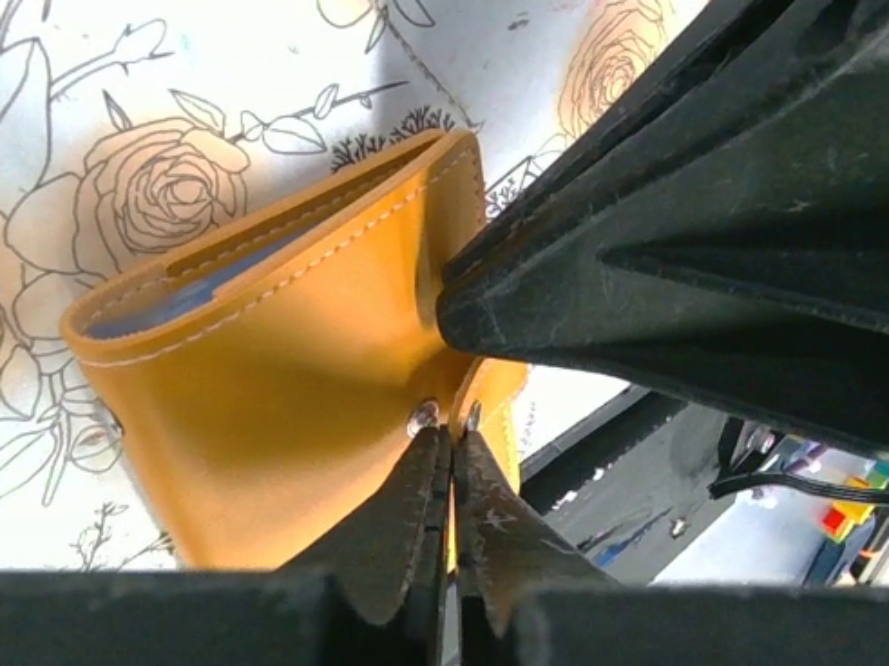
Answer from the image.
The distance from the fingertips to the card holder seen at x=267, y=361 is 4.5 centimetres.
